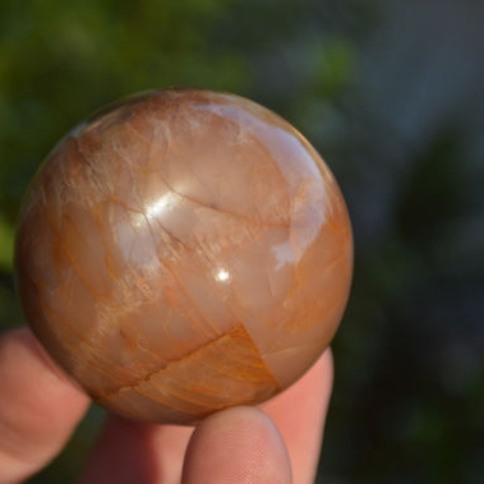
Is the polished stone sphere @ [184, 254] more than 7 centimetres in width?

no

